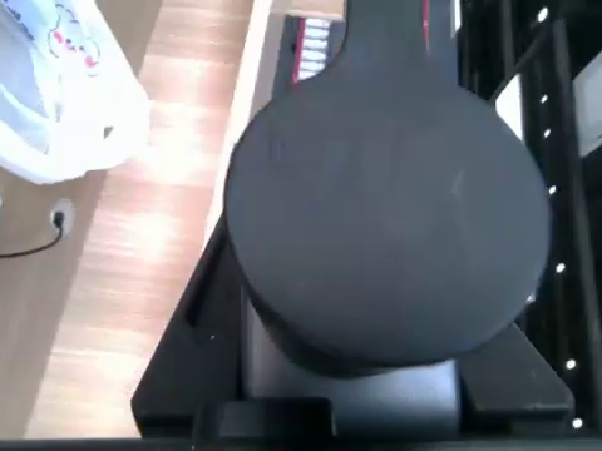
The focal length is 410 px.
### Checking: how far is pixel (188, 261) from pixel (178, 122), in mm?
Just about 263 millimetres.

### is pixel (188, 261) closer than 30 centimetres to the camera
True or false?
False

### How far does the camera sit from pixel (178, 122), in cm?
Looks like 72.6 centimetres.

